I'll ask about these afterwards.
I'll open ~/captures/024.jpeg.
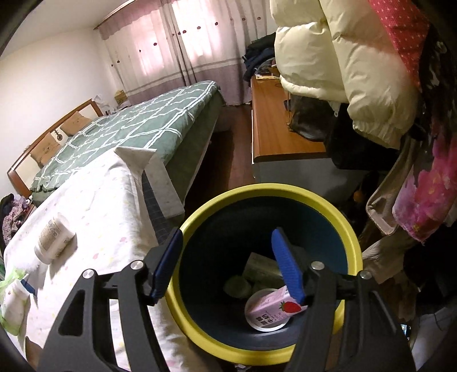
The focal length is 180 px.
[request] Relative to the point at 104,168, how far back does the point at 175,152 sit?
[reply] 0.633 metres
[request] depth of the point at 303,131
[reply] 0.551 metres
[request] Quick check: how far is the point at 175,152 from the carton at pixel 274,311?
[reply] 0.873 metres
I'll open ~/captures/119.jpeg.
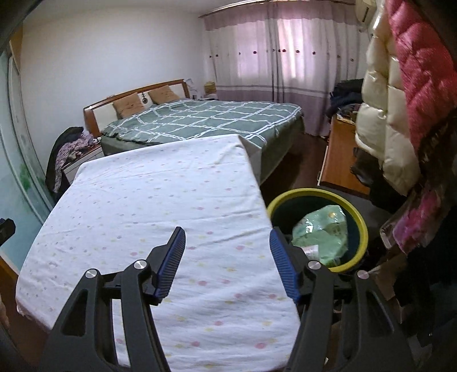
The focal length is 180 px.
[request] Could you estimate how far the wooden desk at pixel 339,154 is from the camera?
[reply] 0.844 metres
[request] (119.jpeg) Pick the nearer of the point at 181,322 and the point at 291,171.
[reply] the point at 181,322
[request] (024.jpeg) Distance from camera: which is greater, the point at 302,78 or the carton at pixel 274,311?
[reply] the carton at pixel 274,311
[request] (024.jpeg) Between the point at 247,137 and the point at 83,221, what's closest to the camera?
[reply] the point at 83,221
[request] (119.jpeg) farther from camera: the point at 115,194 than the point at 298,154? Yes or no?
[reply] no
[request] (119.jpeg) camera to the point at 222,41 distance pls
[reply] 2.637 metres
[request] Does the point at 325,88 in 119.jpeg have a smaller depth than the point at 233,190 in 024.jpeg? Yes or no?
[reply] no
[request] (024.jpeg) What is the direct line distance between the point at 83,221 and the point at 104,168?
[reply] 0.122 metres
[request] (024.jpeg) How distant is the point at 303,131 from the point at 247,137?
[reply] 1.450 metres
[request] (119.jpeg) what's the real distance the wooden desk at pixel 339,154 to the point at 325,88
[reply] 2.152 metres
